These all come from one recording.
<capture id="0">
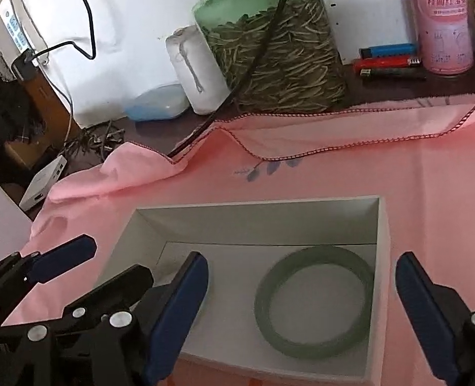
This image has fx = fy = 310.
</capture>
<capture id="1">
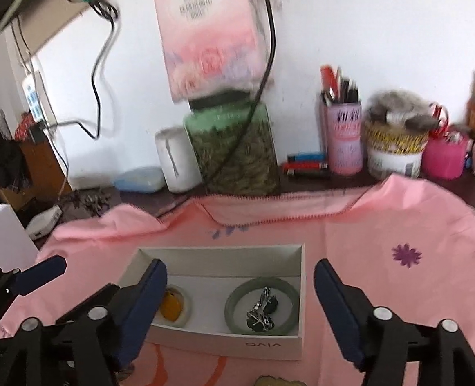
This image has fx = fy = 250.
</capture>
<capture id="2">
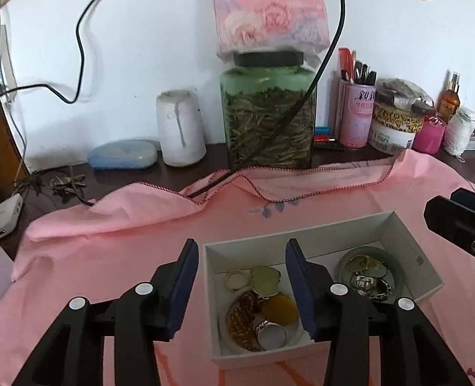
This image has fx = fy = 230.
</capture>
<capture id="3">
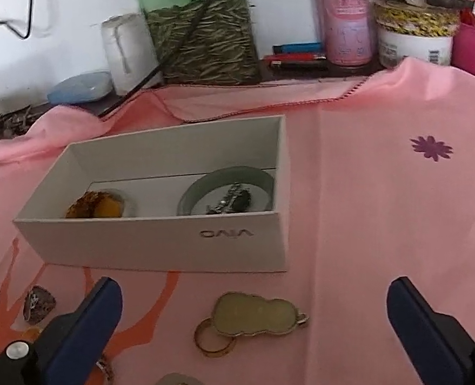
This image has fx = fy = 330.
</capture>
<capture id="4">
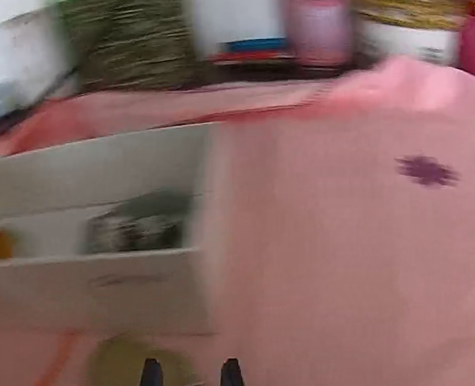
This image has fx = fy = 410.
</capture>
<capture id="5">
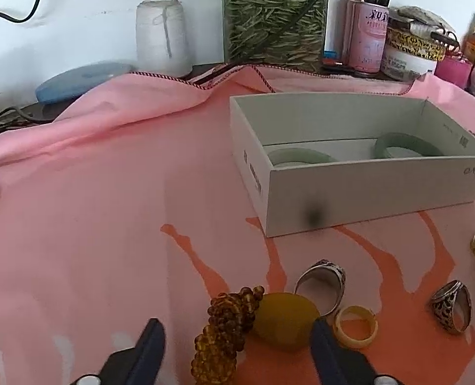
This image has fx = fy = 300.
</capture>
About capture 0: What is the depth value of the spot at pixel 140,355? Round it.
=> 7 centimeters from the camera.
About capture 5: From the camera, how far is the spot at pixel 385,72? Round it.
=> About 44 centimeters.
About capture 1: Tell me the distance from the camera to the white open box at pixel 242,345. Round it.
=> It's 17 centimeters away.
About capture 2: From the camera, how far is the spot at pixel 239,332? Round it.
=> I'd estimate 15 centimeters.
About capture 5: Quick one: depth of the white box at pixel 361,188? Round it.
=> Somewhere near 16 centimeters.
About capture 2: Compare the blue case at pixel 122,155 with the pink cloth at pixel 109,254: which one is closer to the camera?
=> The pink cloth, I think.
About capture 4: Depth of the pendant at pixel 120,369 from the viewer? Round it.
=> It's roughly 15 centimeters from the lens.
